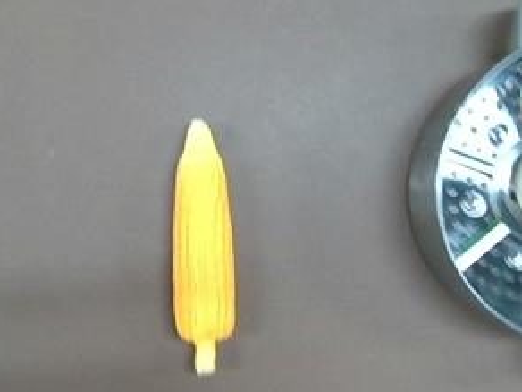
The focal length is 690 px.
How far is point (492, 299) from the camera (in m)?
0.59
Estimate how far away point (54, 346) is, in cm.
60.1
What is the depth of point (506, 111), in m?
0.57
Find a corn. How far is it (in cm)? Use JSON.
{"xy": [201, 235], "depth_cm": 54.6}
